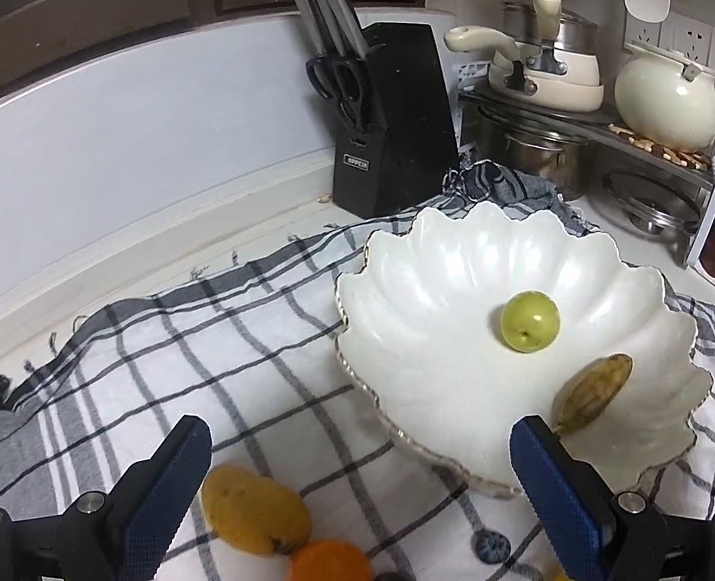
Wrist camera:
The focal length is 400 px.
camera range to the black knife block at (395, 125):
41 cm
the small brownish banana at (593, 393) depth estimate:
24 cm
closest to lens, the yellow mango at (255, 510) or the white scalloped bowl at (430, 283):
the yellow mango
